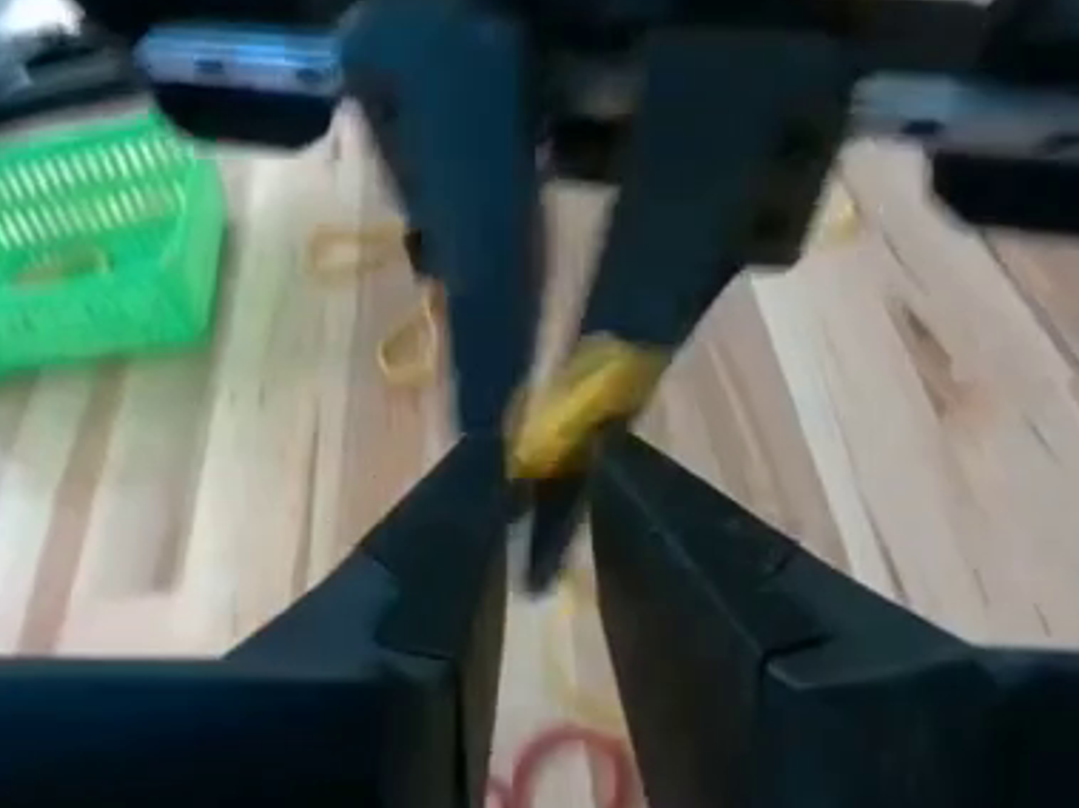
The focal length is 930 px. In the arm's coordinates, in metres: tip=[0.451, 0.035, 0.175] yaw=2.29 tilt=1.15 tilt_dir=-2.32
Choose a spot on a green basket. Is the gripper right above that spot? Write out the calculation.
Green basket: at (83, 220)
Spot straight below the gripper: (572, 527)
Gap right in the image ≈ -0.249 m
Gap up in the image ≈ 0.300 m
Image right, in the arm's axes = (cos(yaw), sin(yaw)) = (cos(2.29), sin(2.29)) = (-0.659, 0.752)
Image up, in the arm's axes = (-sin(yaw), cos(yaw)) = (-0.752, -0.659)
Move = gap right * image right + gap up * image up = -0.249 * (-0.659, 0.752) + 0.300 * (-0.752, -0.659) = (-0.062, -0.385) m
Target = tip + move = (0.451, 0.035) + (-0.062, -0.385) = (0.389, -0.350) m
Length of the move = sqrt((-0.062)^2 + (-0.385)^2) = 0.390 m
Lined up (within 0.02 m)? 0.390 >= 0.02, so no
